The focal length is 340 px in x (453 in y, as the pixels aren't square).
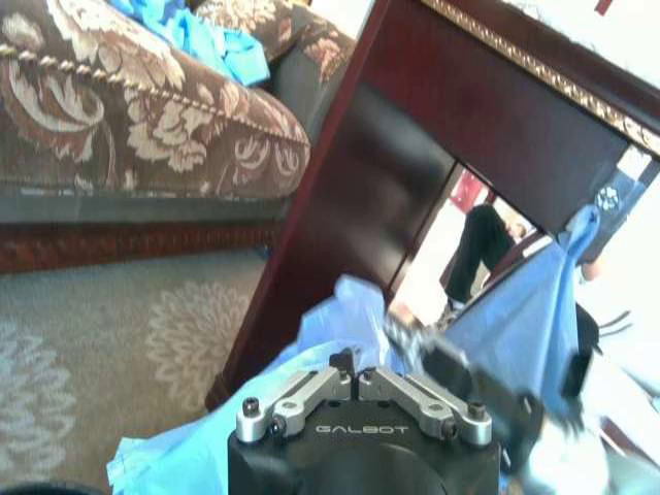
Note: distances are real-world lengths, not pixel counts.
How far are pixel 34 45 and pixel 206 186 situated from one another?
1.235 feet

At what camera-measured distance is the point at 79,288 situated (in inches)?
32.28

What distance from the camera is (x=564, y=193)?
0.470 m

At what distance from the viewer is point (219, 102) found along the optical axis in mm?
821

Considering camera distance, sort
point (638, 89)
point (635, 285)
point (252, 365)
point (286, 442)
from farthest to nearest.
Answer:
point (635, 285) > point (252, 365) > point (638, 89) > point (286, 442)

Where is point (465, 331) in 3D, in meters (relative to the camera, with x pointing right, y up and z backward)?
(0.193, -0.088, -0.490)

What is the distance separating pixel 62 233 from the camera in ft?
2.330

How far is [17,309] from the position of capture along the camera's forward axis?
2.319 feet

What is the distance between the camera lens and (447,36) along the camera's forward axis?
1.770 feet

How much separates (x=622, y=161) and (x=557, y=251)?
12.0 cm

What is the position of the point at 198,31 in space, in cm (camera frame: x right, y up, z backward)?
(-38.9, 47.4, -96.0)

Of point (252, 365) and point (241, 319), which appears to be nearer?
point (252, 365)

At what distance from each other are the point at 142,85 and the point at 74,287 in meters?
0.435

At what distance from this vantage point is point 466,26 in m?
0.522

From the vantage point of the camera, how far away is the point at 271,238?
1.308m

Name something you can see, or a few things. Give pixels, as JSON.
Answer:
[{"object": "blue film", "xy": [197, 448]}]

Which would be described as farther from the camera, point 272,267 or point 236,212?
point 236,212

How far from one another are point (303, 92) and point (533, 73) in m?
0.877
